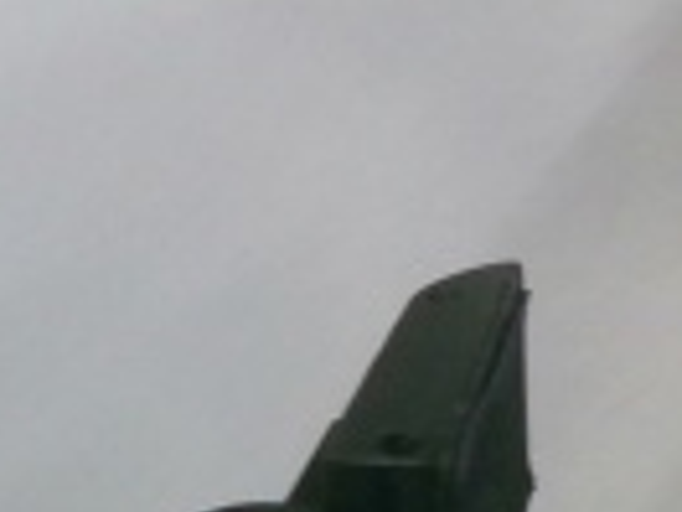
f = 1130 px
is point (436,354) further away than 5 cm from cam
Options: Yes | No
Yes
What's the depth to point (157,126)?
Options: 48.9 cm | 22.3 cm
22.3 cm
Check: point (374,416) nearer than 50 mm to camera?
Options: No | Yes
No
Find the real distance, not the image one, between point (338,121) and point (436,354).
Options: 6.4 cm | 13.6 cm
13.6 cm
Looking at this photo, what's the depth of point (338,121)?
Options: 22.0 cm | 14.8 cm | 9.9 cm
22.0 cm
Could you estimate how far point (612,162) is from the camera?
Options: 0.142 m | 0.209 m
0.209 m
